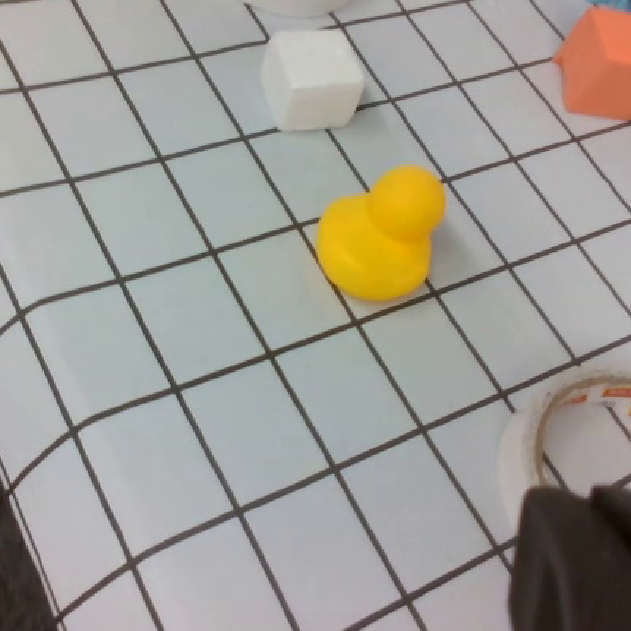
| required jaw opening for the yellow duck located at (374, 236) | 4 cm. |
